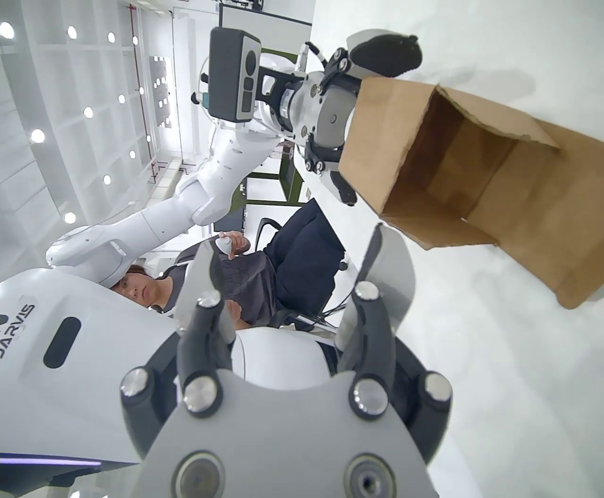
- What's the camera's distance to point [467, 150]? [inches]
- Depth: 6.6 inches.
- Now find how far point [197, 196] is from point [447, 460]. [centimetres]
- Roughly 55.0 centimetres in a straight line.
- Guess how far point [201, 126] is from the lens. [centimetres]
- Looks like 644.0 centimetres.
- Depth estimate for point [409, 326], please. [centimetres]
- It's about 23.6 centimetres away.
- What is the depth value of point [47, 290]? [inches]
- Maybe 11.5 inches.
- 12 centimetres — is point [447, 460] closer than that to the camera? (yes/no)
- No
